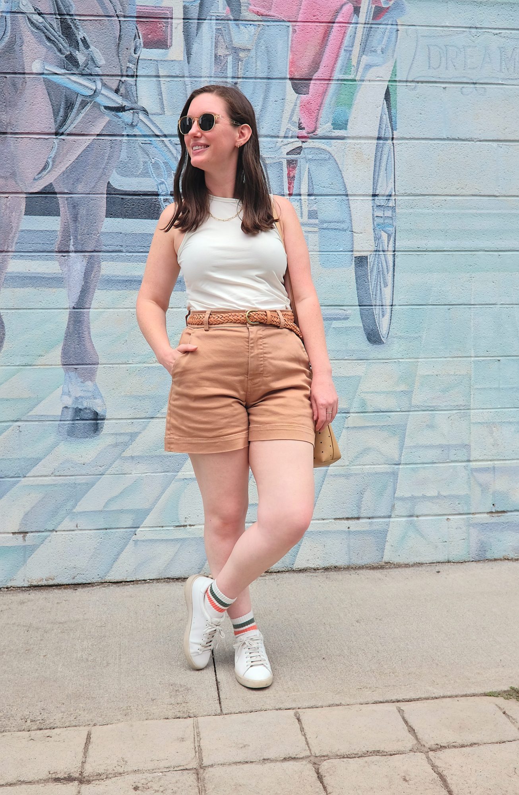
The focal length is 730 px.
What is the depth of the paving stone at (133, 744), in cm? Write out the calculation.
Opposite edges: (87, 751), (194, 742)
Real size: about 31.4 cm
Apparent size = sqrt((194 - 87)^2 + (751 - 742)^2) = 107 px
Distance = focal length * real size / apparent size = 730 * 31.4 / 107 = 214.2 cm
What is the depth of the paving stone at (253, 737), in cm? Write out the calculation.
Opposite edges: (200, 742), (301, 732)
Real size: about 30.3 cm
Apparent size = sqrt((301 - 200)^2 + (742 - 732)^2) = 101 px
Distance = focal length * real size / apparent size = 730 * 30.3 / 101 = 219.0 cm
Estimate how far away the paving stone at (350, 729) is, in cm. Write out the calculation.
Opposite edges: (304, 732), (406, 725)
Real size: about 30.9 cm
Apparent size = sqrt((406 - 304)^2 + (732 - 725)^2) = 102 px
Distance = focal length * real size / apparent size = 730 * 30.9 / 102 = 221.1 cm
